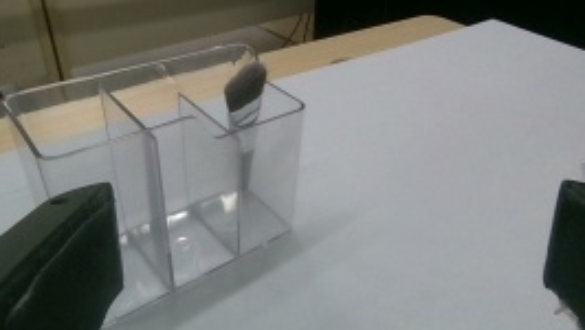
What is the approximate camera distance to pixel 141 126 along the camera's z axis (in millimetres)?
200

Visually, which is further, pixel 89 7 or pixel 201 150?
pixel 89 7

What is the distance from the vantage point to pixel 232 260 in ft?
0.88

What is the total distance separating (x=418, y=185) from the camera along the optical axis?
339 millimetres

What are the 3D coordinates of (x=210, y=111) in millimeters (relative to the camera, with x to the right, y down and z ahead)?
(-46, -30, 268)

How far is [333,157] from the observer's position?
36.1cm

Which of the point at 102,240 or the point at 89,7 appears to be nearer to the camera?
the point at 102,240

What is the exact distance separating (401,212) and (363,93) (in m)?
0.17

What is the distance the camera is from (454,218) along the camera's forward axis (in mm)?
311

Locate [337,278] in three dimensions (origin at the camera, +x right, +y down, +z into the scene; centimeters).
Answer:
(2.5, 6.3, 26.4)

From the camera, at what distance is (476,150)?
1.252 feet

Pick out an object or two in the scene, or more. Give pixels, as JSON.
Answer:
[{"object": "clear divided box", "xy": [157, 172]}]

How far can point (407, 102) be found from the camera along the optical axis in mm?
443

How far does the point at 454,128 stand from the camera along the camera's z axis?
0.41 m

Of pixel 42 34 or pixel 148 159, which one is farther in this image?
pixel 42 34

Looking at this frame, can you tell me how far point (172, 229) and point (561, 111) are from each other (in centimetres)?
38.9

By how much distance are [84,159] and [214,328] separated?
0.348ft

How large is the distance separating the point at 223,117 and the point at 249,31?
1885mm
